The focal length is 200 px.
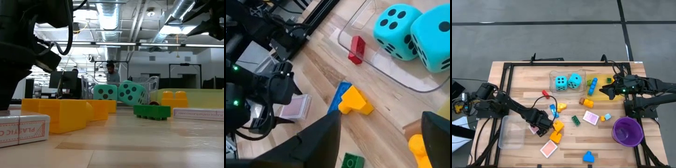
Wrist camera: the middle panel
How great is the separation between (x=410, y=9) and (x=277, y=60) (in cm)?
51.7

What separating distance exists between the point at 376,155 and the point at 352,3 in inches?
18.89

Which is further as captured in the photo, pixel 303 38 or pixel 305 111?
pixel 303 38

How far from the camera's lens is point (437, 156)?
0.272 feet

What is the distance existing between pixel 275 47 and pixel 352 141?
53.7 centimetres

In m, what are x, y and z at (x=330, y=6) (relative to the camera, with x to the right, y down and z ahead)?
(-0.023, -0.271, 0.717)

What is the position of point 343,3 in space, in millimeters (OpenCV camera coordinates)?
(22, -266, 683)

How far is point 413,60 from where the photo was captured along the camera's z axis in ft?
1.315

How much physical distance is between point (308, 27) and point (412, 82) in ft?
1.515

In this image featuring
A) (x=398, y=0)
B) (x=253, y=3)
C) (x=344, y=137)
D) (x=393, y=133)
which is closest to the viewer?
(x=393, y=133)

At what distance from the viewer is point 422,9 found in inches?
17.63

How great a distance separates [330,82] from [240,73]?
20.6 centimetres

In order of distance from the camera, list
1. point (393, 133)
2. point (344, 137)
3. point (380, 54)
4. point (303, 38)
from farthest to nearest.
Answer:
point (303, 38) → point (380, 54) → point (344, 137) → point (393, 133)

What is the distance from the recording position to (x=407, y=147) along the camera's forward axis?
0.329 m

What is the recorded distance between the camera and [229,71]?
41.5cm

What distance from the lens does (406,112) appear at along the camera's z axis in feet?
1.177

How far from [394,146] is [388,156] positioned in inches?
0.83

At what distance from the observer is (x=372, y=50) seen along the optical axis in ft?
1.619

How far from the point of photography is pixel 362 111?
40.0cm

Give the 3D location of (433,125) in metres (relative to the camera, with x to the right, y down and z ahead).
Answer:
(0.042, 0.018, 0.085)

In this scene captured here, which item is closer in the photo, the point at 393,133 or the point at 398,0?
the point at 393,133

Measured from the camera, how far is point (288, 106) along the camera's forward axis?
1.928 ft

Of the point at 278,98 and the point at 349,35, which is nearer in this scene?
the point at 278,98
